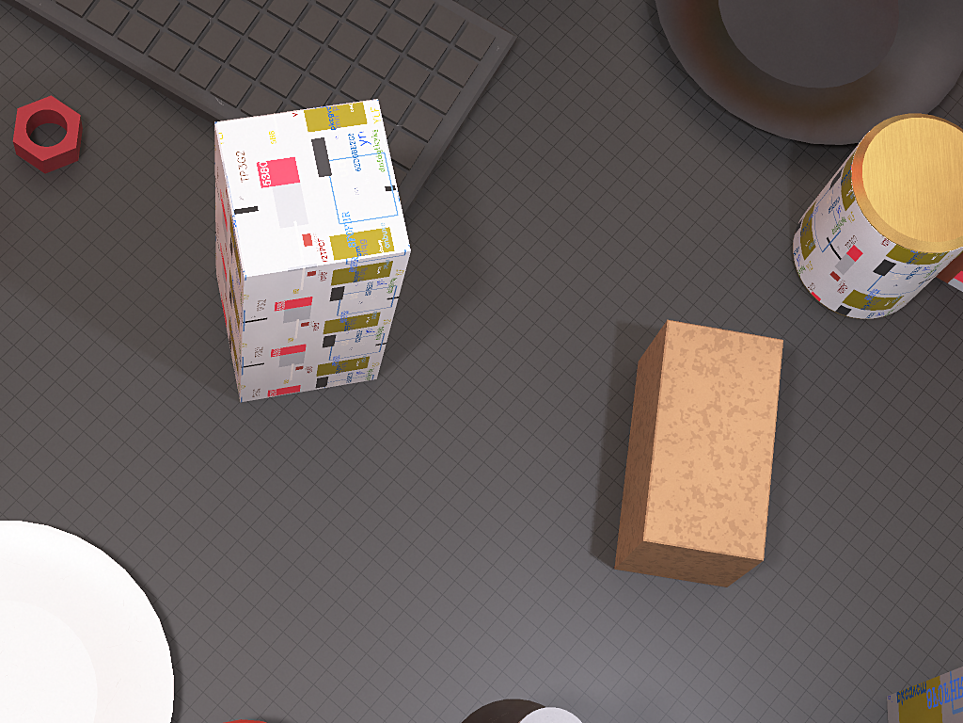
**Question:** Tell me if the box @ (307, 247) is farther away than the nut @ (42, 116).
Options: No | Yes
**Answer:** No

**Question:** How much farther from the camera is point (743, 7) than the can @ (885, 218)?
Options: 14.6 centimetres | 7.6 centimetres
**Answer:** 14.6 centimetres

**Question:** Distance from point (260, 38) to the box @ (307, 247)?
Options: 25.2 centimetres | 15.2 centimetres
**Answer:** 25.2 centimetres

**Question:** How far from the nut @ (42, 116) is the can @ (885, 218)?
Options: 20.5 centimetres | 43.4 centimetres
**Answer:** 43.4 centimetres

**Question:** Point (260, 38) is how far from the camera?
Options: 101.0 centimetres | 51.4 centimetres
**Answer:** 101.0 centimetres

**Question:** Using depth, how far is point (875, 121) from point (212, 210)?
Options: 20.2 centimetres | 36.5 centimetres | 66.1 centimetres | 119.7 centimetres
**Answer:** 36.5 centimetres

